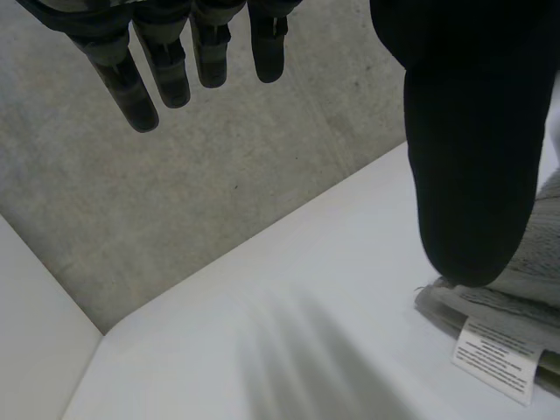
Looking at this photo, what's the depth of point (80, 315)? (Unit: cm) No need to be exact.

60 centimeters

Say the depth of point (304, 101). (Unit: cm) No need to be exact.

66 centimeters

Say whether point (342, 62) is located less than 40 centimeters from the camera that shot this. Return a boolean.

False

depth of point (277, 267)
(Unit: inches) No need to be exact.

20 inches

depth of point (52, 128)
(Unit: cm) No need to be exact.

57 centimeters

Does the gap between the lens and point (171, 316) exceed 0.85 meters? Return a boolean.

False

